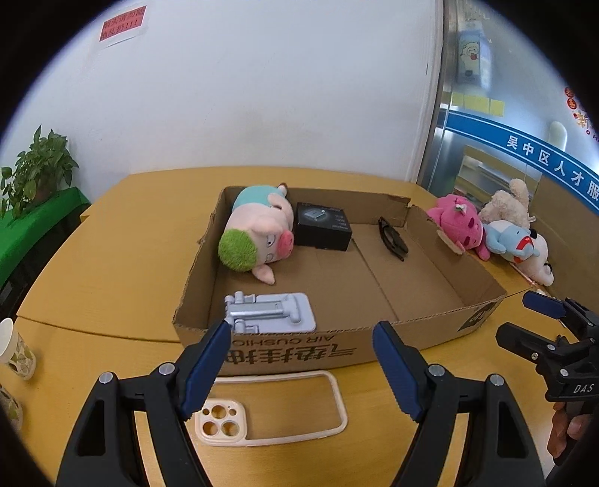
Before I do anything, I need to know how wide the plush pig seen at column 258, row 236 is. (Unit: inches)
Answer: 3.9 in
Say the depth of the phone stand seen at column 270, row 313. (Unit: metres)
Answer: 0.259 m
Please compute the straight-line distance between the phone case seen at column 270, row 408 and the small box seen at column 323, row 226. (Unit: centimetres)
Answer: 30.1 cm
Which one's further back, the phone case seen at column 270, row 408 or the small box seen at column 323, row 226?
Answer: the small box
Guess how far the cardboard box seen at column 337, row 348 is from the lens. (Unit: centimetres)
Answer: 20.3 cm
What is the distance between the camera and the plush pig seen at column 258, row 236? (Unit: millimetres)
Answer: 299 mm
